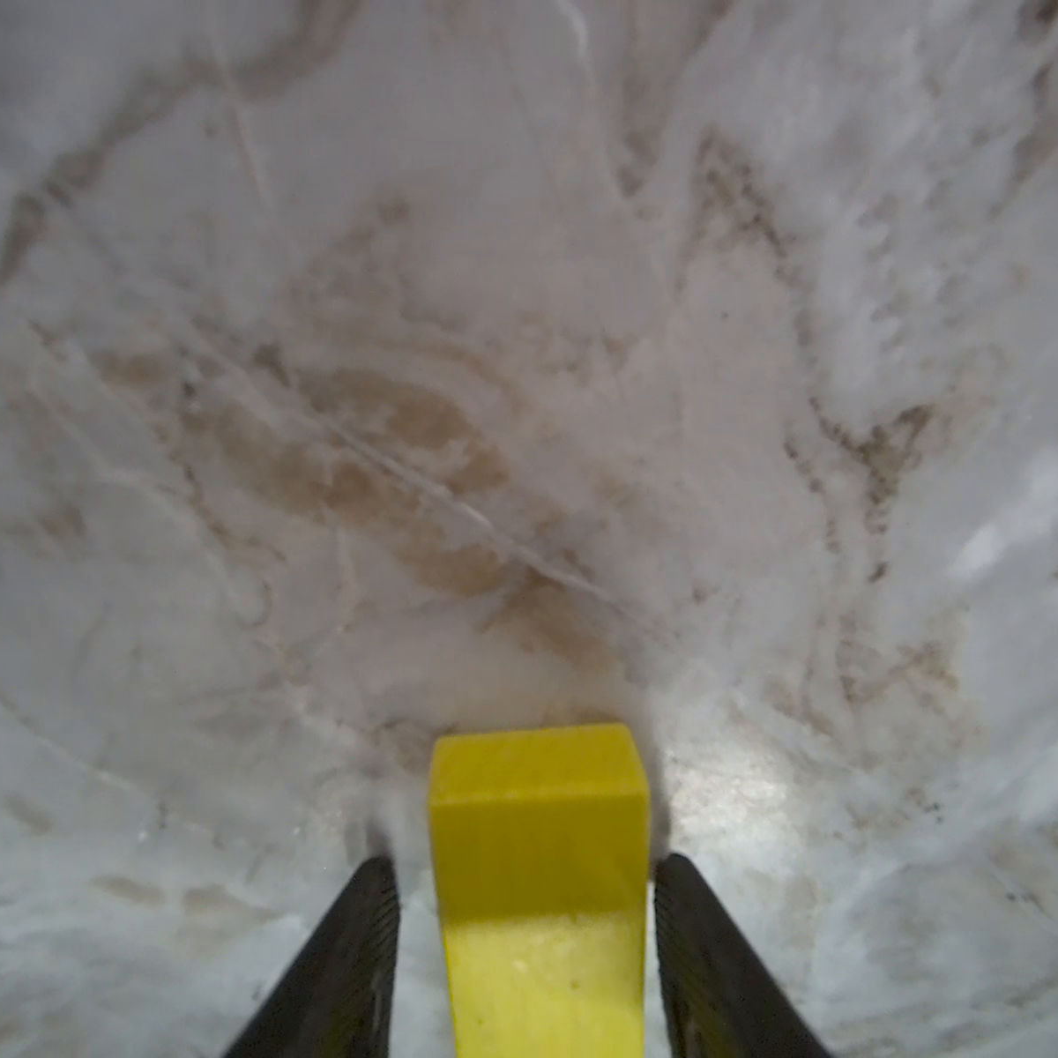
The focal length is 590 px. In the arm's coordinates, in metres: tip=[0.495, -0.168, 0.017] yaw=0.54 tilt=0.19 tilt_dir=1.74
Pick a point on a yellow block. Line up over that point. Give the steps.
Yellow block: pixel (535, 796)
Spot straight below the gripper: (528, 884)
Gap right in the picture ≈ 0.000 m
Gap up in the picture ≈ 0.026 m
Picture right, in the arm's axes = (cos(yaw), sin(yaw)) = (cos(0.54), sin(0.54)) = (0.858, 0.514)
Picture up, in the arm's axes = (-sin(yaw), cos(yaw)) = (-0.514, 0.858)
Move = gap right × picture right + gap up × picture up = 0.000 × (0.858, 0.514) + 0.026 × (-0.514, 0.858) = (-0.013, 0.022) m
New position = tip + move = (0.495, -0.168) + (-0.013, 0.022) = (0.482, -0.146) m
Length of the move = √((-0.013)² + 0.022²) = 0.026 m
Lined up before the move (within 0.02 m)? 0.026 ≥ 0.02, so no
